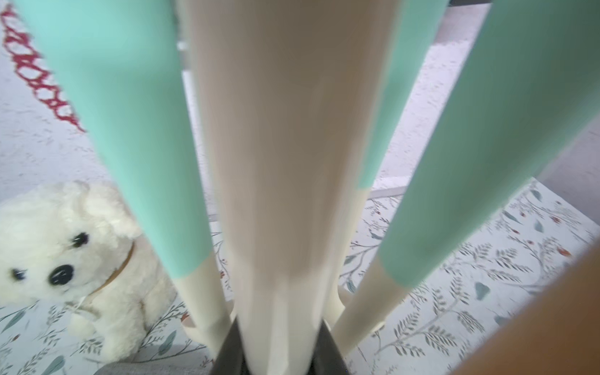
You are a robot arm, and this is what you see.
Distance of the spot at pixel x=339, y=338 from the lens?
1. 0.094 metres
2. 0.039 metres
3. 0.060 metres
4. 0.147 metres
1.

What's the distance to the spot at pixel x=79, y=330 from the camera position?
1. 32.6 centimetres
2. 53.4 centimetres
1.

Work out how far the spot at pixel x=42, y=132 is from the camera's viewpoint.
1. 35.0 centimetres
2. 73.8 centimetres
1.

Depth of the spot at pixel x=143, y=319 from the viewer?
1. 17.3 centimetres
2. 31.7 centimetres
2.

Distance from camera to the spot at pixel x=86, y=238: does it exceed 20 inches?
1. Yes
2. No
2.

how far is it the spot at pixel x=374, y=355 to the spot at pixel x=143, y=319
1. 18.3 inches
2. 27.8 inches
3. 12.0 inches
3.

